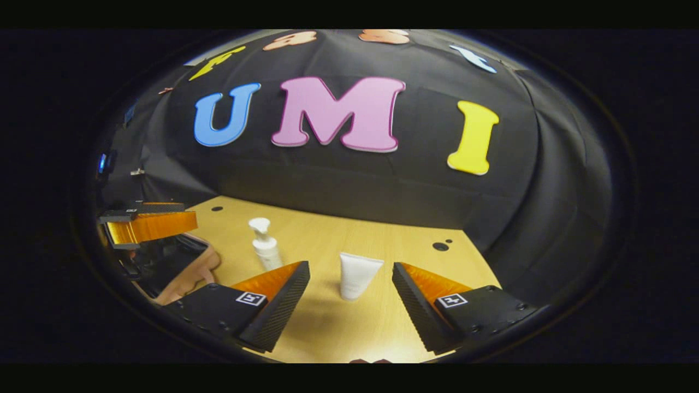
Operator: How much further from the camera does the surface at (415, 133) appear to be than the surface at (331, 311)? (Unit: cm)
Robot: 15.2 cm
Operator: How much further from the camera does the surface at (326, 117) appear to be than the surface at (326, 325)? (Unit: cm)
Robot: 18.6 cm
Operator: Is the distance from the camera to the surface at (352, 125) greater than the distance to the surface at (394, 238)?
Robot: No
